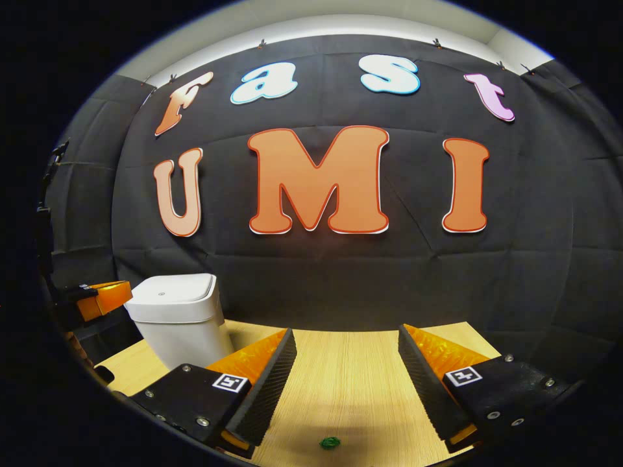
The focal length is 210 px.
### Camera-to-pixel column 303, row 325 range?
0.582 metres from the camera.

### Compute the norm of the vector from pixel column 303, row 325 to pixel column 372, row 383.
It's about 0.305 metres.

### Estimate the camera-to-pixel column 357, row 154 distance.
It's about 0.479 metres away.

